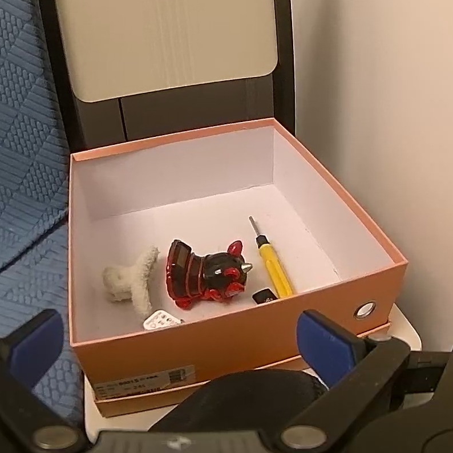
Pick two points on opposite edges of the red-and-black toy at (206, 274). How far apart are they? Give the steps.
True size ~ 8.3 cm
Edge pixels: (165, 274), (246, 275)
Size in pixels = sqrt((246 - 165)**2 + (275 - 274)**2) = 81 px
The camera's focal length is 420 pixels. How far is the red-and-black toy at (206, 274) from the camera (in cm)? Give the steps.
Depth = focal length * true size / size in pixels = 420 * 8.3 / 81 = 43.0 cm
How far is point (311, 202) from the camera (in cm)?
49.1
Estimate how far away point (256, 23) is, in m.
0.508
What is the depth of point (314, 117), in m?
0.747
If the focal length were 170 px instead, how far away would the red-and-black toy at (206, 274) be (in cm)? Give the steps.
Depth = focal length * true size / size in pixels = 170 * 8.3 / 81 = 17.4 cm
